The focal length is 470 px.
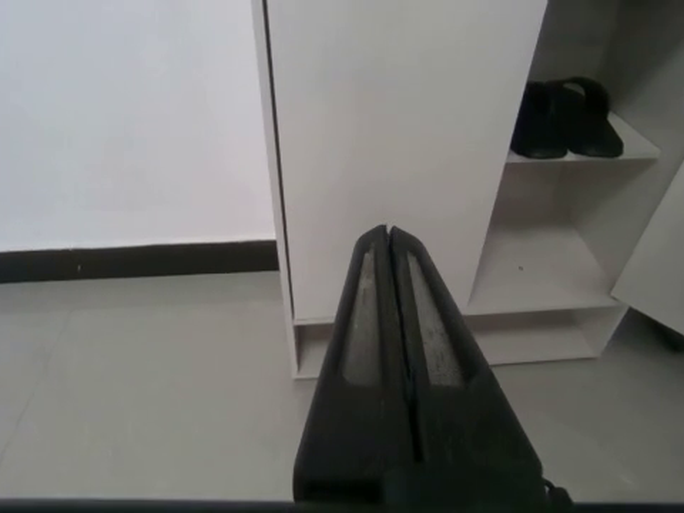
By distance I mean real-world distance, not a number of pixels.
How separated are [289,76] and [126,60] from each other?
12.29 inches

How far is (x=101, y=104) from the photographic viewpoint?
59.0cm

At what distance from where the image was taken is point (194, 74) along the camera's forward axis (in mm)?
577

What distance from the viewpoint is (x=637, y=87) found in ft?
1.710

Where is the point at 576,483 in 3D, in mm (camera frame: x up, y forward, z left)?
(-265, 529, -274)

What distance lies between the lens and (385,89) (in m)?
0.377

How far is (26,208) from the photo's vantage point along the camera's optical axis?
66.4 centimetres

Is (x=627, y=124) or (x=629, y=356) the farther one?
(x=629, y=356)

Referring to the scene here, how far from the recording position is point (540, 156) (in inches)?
19.62

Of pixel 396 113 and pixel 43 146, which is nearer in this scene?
pixel 396 113

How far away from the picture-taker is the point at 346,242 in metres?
0.473

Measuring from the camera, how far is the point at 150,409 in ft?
1.938

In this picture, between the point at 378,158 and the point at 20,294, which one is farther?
the point at 20,294

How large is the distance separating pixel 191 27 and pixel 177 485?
0.528 meters

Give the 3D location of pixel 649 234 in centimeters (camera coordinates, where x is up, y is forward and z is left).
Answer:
(2.5, 50.4, -34.0)

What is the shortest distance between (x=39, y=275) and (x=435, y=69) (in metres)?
0.669

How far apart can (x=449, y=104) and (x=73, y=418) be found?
0.573 metres
